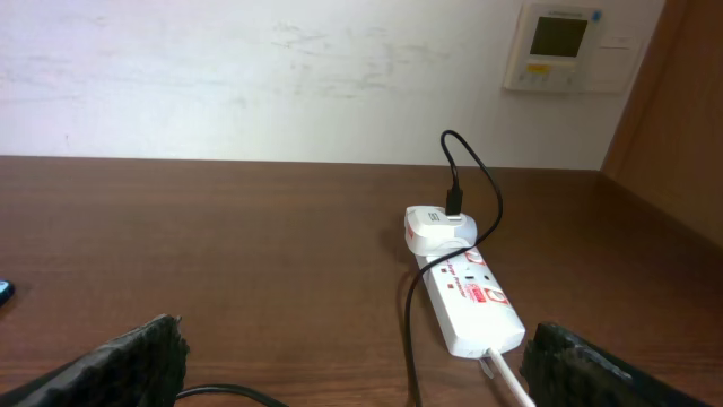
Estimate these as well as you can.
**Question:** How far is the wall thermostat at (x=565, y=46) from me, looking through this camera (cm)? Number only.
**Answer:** 55.9

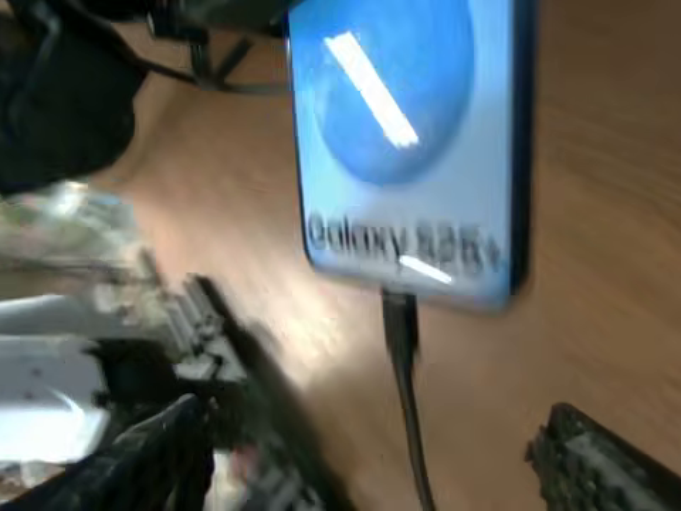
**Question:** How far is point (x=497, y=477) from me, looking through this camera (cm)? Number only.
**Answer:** 30.4

